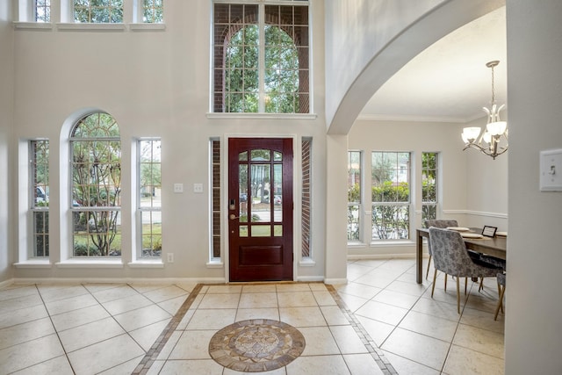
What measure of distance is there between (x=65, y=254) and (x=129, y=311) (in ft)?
5.53

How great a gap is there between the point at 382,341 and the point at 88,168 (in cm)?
430

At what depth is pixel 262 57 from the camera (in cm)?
371

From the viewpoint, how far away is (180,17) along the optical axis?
11.5ft

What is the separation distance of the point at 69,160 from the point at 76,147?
0.66ft

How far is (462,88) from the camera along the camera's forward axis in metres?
3.66

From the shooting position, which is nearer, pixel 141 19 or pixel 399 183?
pixel 141 19

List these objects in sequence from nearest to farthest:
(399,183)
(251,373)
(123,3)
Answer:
1. (251,373)
2. (123,3)
3. (399,183)

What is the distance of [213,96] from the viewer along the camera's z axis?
3705mm

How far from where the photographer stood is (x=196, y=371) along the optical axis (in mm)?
1833

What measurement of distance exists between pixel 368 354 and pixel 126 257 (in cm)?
323

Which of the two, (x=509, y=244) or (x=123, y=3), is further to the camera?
(x=123, y=3)

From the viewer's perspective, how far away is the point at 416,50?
175 cm

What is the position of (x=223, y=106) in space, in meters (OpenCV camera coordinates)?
(-0.84, -1.18, 3.72)

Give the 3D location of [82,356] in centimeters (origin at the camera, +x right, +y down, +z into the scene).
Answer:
(-155, 133, 200)

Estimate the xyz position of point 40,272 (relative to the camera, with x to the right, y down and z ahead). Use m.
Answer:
(-3.29, 1.17, 3.50)

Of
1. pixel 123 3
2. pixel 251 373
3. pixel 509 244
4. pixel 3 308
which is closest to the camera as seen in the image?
pixel 509 244

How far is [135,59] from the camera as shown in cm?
352

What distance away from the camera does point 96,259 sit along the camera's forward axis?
3662 millimetres

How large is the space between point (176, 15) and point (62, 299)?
3.89m

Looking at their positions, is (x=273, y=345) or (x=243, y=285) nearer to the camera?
(x=273, y=345)

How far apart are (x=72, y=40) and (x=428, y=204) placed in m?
6.49

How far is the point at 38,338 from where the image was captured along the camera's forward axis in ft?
7.36
